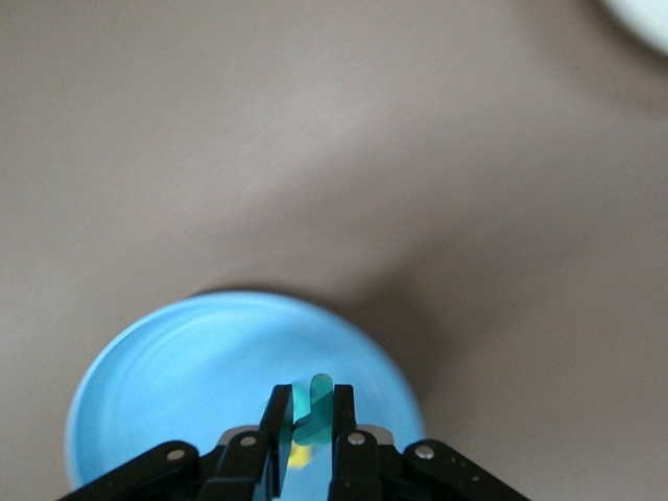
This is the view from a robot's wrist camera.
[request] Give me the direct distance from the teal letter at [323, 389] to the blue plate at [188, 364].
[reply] The distance is about 11.3 centimeters.
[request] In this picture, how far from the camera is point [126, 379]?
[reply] Point [126, 379] sits about 22.8 centimeters away.
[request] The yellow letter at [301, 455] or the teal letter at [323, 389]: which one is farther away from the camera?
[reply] The yellow letter.
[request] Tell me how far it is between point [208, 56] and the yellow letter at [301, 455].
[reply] My estimate is 22.7 centimeters.
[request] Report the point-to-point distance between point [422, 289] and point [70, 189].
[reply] My estimate is 20.1 centimeters.
